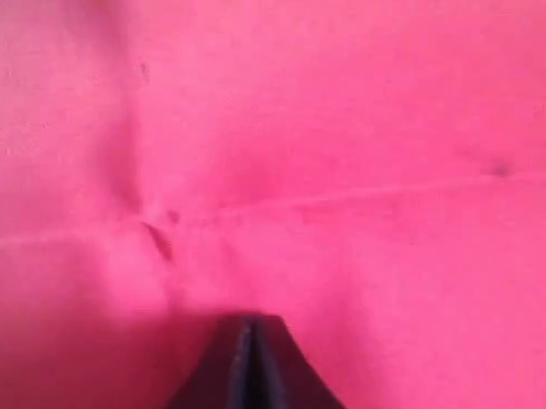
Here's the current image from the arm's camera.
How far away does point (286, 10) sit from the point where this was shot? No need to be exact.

Roughly 12 cm.

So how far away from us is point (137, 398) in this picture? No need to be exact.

Roughly 11 cm.

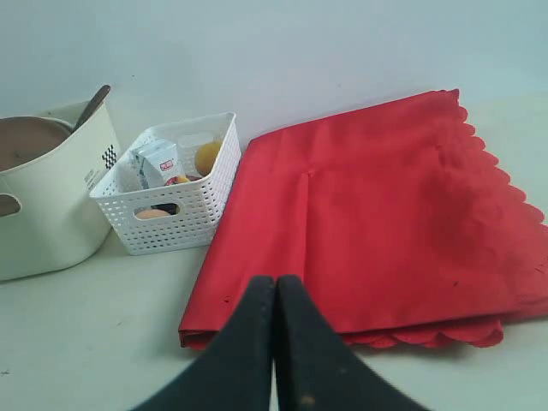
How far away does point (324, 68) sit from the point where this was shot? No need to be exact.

Roughly 63 cm.

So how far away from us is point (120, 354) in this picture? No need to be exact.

Roughly 37 cm.

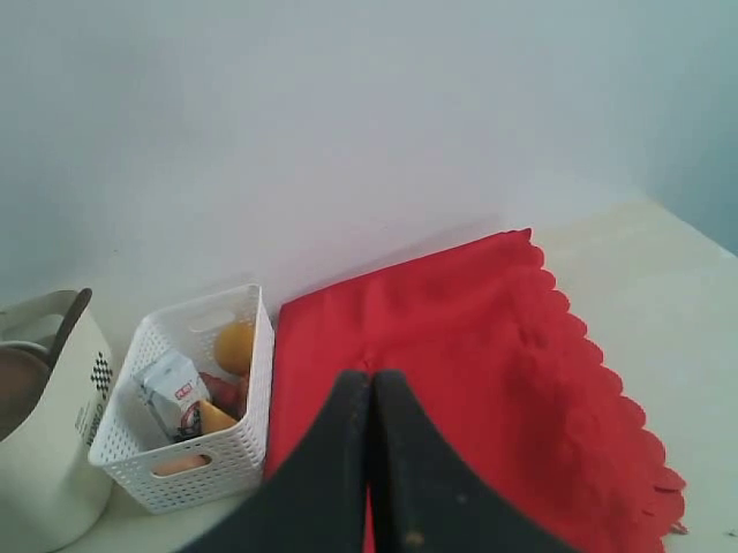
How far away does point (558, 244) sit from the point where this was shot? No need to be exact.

Roughly 71 cm.

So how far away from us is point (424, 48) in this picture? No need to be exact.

Roughly 58 cm.

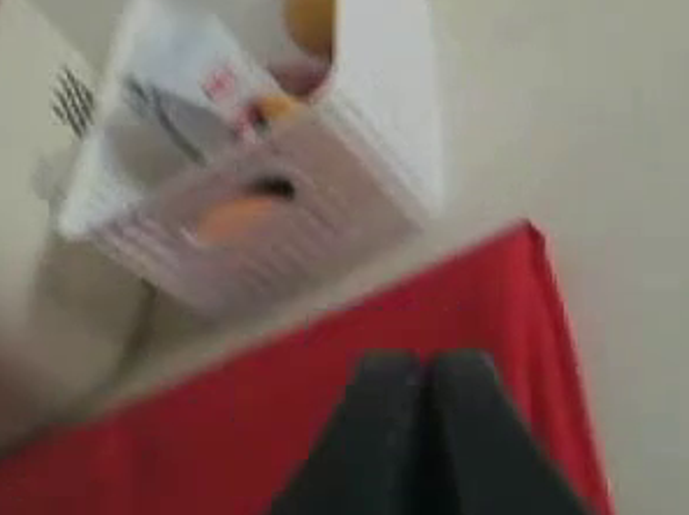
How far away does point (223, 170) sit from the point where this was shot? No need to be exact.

Roughly 45 cm.

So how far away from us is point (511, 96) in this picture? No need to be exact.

Roughly 51 cm.

